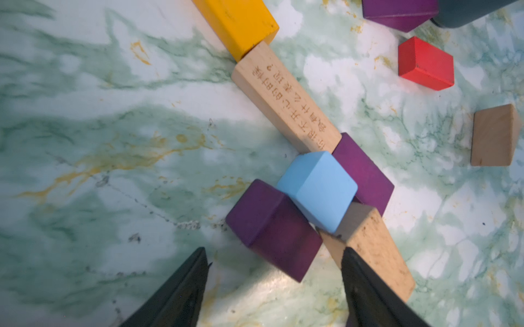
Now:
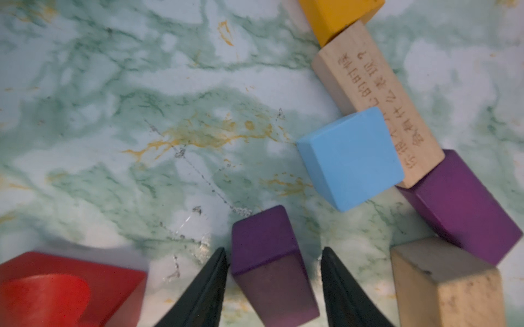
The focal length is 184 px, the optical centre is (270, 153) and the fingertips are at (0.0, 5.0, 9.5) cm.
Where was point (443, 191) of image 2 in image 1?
[345, 163]
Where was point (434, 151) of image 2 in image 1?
[335, 134]
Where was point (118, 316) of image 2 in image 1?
out of view
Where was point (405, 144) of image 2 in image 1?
[314, 132]
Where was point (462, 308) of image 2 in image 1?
[365, 247]
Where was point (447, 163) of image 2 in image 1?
[344, 142]
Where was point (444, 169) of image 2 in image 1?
[343, 147]
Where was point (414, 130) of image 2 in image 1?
[318, 120]
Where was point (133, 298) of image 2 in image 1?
out of view
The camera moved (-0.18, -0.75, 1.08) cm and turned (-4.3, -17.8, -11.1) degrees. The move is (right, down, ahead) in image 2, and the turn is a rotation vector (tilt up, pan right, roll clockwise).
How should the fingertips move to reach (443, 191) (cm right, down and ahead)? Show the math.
Match in image 1: (345, 163)
Lens distortion: small
Corrected for the turn = (345, 163) rotated by (4.3, 17.8, 11.1) degrees = (420, 173)
Disparity in x = 420 − 443 = -23 px
Pixels from centre = 420 − 270 = 150 px
Depth = (focal length × move right − pixels from centre × move ahead) / disparity = (184 × (-0.18) − 150 × 1.08) / (-23) = (-33.12 − 162) / (-23) = -195.12 / (-23) = 8.5 cm
Right of the camera = (x − centre x) × depth / focal length = (443 − 270) × 8.5 / 184 = 8.0 cm
Down from the camera = (y − centre y) × depth / focal length = (191 − 153) × 8.5 / 184 = 1.8 cm
From the fingertips = (right, down, depth) − fingertips = (8.0, 1.8, 8.5) − (0.0, 5.0, 9.5) = (8.0, -3.2, -1.0) cm
Is that point where the fingertips would close? no
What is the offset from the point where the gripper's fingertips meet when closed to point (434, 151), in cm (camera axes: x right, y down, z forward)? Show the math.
Match in image 1: (335, 134)
Lens distortion: small
Corrected for the turn = (335, 134) rotated by (4.3, 17.8, 11.1) degrees = (415, 137)
Disparity in x = 415 − 434 = -19 px
Pixels from centre = 415 − 270 = 145 px
Depth = (focal length × move right − pixels from centre × move ahead) / disparity = (184 × (-0.18) − 145 × 1.08) / (-19) = (-33.12 − 156.6) / (-19) = -189.72 / (-19) = 10.0 cm
Right of the camera = (x − centre x) × depth / focal length = (434 − 270) × 10.0 / 184 = 8.9 cm
Down from the camera = (y − centre y) × depth / focal length = (151 − 153) × 10.0 / 184 = -0.1 cm
From the fingertips = (right, down, depth) − fingertips = (8.9, -0.1, 10.0) − (0.0, 5.0, 9.5) = (8.9, -5.1, 0.5) cm
Is that point where the fingertips would close? no
